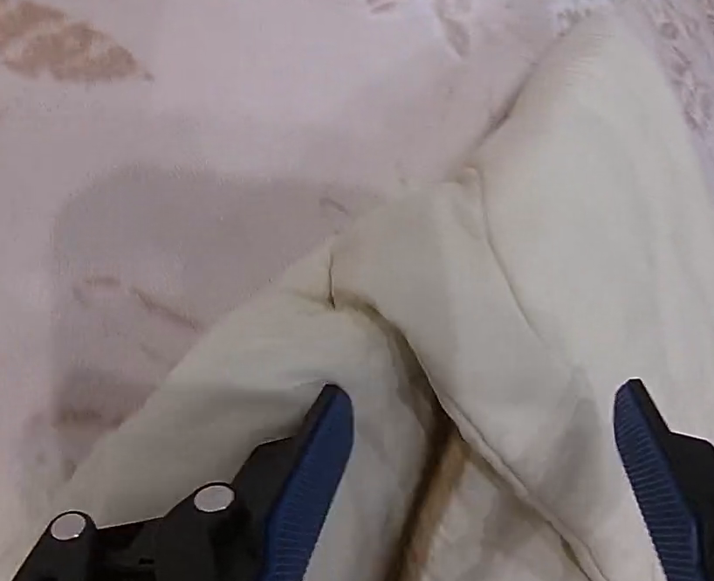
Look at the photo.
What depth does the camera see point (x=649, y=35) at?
roughly 0.335 m

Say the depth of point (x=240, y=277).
roughly 0.141 m

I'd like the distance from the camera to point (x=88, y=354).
roughly 0.115 m

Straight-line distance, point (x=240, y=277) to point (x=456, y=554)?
roughly 0.093 m

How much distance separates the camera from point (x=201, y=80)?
roughly 0.136 m

